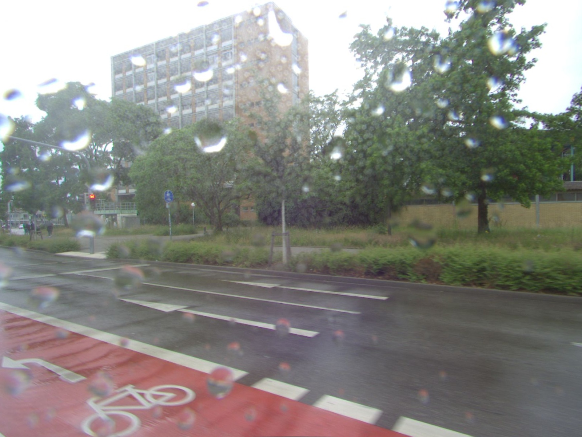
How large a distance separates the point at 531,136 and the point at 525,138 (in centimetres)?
34

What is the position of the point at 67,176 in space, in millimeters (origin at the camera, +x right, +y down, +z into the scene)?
(-34632, -6202, 55594)

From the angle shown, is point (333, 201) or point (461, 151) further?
point (333, 201)

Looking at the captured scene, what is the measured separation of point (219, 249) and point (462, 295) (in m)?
8.45

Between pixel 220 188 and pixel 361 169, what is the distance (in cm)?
1287

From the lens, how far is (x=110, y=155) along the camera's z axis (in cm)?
4834

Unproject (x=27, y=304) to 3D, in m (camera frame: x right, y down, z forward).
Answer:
(-5.24, 1.64, 7.12)

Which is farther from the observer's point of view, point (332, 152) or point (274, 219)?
point (332, 152)

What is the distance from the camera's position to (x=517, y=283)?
25.2 feet

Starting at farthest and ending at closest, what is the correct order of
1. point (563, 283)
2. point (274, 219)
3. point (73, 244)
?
point (274, 219) > point (73, 244) > point (563, 283)

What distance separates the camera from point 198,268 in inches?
495

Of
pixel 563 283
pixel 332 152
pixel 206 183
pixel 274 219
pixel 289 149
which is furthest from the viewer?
pixel 332 152

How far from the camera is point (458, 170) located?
16.3 metres

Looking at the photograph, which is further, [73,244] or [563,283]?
[73,244]

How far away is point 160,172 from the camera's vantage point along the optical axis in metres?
23.6

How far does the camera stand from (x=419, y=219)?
2807 centimetres

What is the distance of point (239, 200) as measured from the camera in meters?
22.6

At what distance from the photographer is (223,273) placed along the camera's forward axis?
40.1ft

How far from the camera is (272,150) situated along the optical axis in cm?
1191

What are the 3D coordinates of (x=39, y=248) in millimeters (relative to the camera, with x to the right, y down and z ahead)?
(-15665, 1823, 22308)

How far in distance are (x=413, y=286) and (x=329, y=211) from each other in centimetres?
2086

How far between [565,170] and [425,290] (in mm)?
13960

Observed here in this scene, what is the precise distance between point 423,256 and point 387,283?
1.11 m
